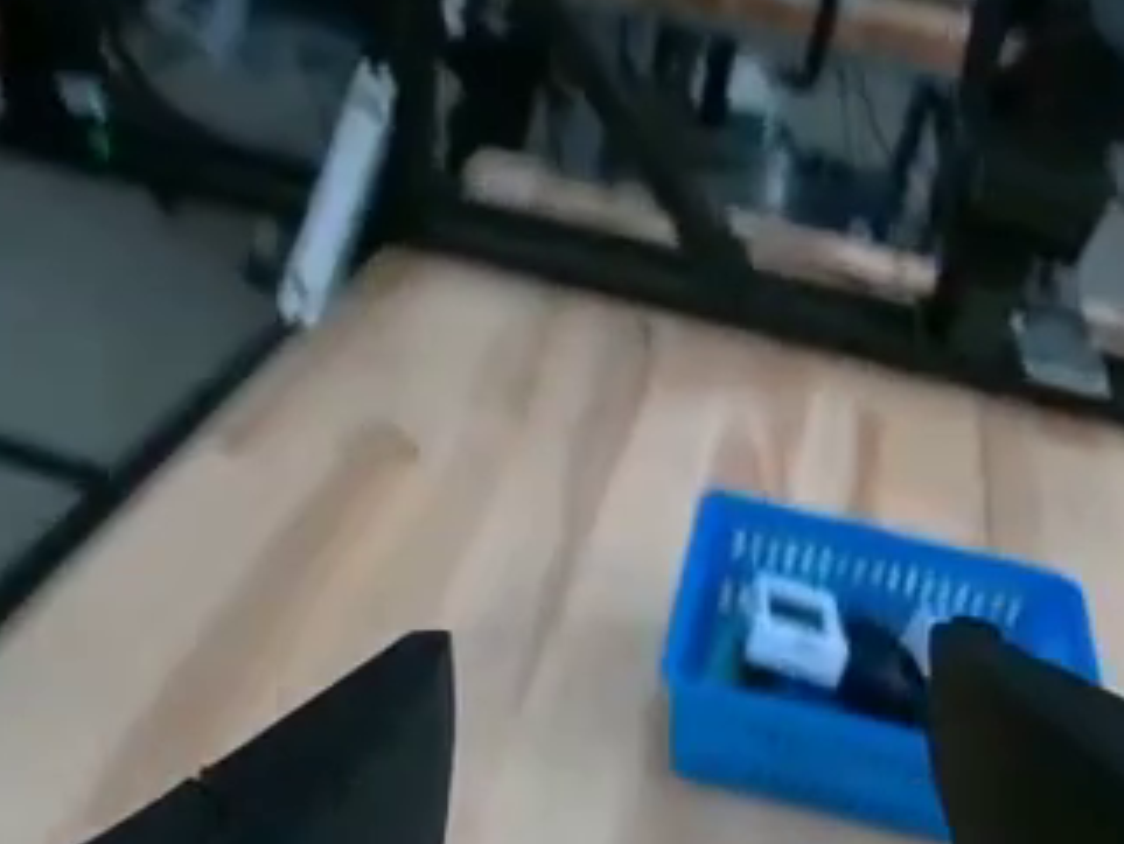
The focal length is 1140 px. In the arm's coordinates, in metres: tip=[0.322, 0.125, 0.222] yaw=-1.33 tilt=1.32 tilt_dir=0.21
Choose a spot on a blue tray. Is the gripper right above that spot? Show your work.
Blue tray: at (779, 747)
Where the gripper would land: below the image
Offset right in the image ≈ 0.070 m
Offset up in the image ≈ 0.190 m
Image right, in the arm's axes = (cos(yaw), sin(yaw)) = (cos(-1.33), sin(-1.33)) = (0.238, -0.971)
Image up, in the arm's axes = (-sin(yaw), cos(yaw)) = (0.971, 0.238)
Move = offset right * image right + offset up * image up = 0.070 * (0.238, -0.971) + 0.190 * (0.971, 0.238) = (0.201, -0.023) m
Goal = tip + move = (0.322, 0.125) + (0.201, -0.023) = (0.523, 0.102) m
Length of the move = sqrt(0.201^2 + (-0.023)^2) = 0.202 m
Lined up (within 0.02 m)? 0.202 >= 0.02, so no
